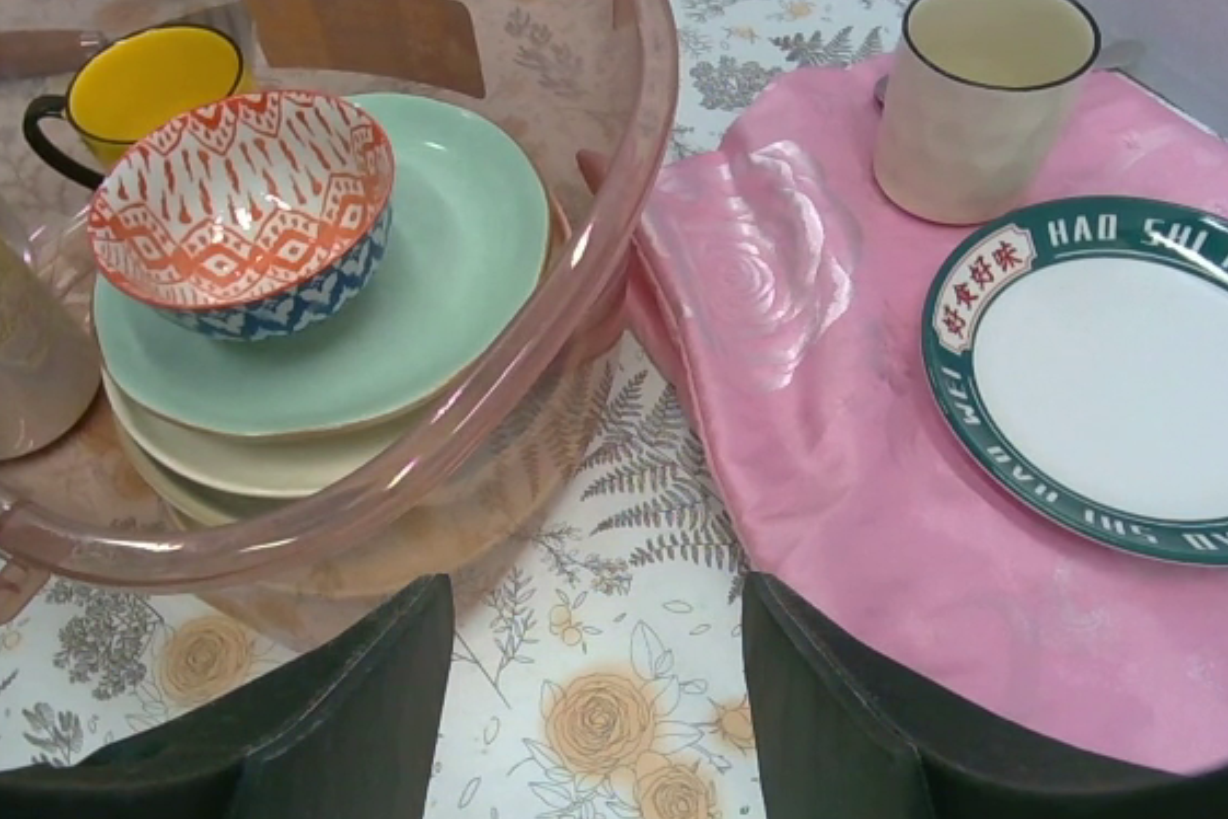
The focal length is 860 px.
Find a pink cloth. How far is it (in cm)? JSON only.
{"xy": [780, 320], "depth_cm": 41.6}
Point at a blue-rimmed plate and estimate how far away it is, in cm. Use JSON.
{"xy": [1115, 338], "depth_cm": 40.1}
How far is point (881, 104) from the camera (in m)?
0.49
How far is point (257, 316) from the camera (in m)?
0.30
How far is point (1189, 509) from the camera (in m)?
0.36
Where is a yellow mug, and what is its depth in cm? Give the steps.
Location: (160, 71)
Endpoints: (40, 154), (230, 37)
Size in pixels = √((230 - 40)² + (154 - 37)²) = 223 px
Real size ≈ 11.9 cm
Distance from the camera = focal length × real size / size in pixels = 860 × 11.9 / 223 = 45.9 cm
